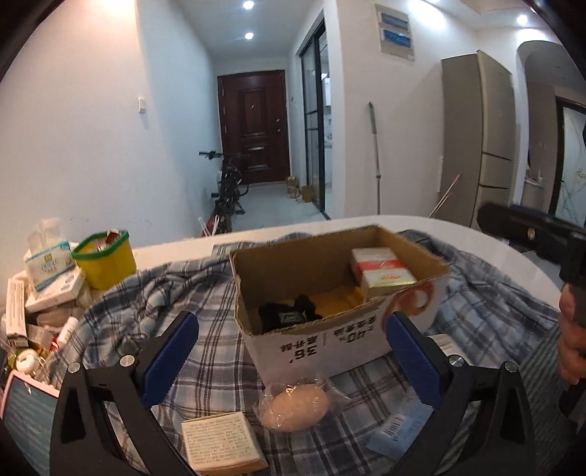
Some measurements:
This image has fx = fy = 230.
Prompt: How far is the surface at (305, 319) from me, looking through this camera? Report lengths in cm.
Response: 22.4

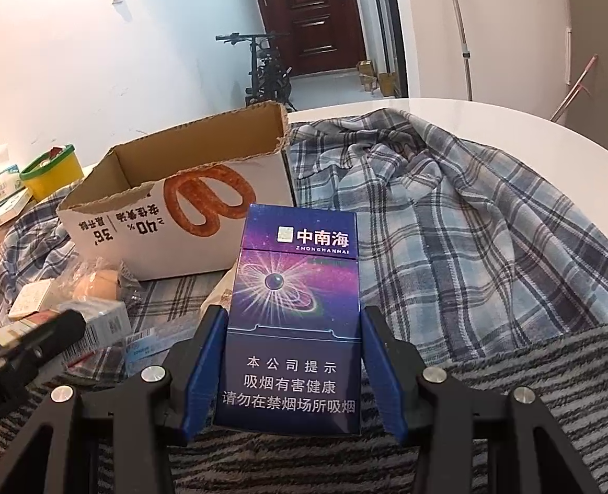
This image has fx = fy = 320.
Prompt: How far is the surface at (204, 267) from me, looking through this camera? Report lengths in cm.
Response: 26.4

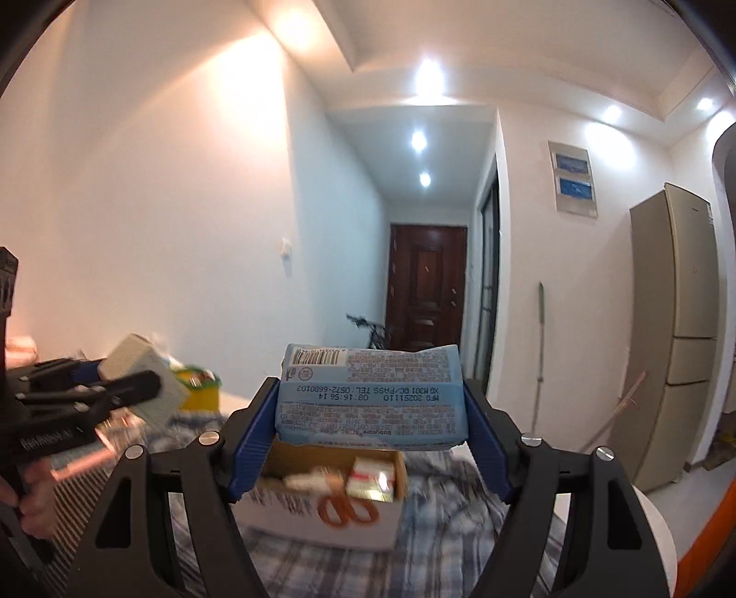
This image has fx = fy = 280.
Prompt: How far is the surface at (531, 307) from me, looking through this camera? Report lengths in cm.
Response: 143.1

